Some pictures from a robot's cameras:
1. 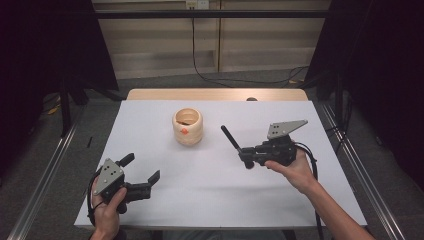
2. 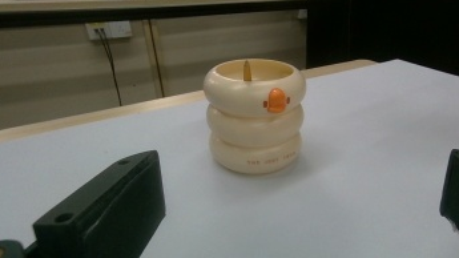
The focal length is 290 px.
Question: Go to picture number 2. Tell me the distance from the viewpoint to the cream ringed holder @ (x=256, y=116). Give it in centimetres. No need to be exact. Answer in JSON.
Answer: {"estimate_cm": 26}

